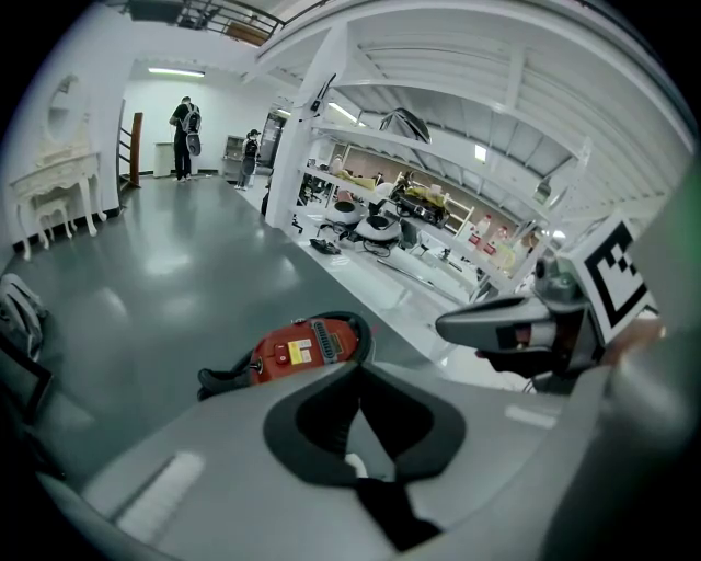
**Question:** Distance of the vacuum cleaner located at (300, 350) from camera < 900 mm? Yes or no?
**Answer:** Yes.

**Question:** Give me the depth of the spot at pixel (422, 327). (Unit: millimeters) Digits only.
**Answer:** 1496

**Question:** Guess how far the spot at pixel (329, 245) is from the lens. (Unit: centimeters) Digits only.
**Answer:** 194.0

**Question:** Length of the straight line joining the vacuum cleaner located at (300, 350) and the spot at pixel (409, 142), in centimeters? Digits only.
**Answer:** 116.3

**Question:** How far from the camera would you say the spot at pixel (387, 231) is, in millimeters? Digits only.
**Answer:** 1176

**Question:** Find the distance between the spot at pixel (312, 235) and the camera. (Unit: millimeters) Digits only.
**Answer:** 2586

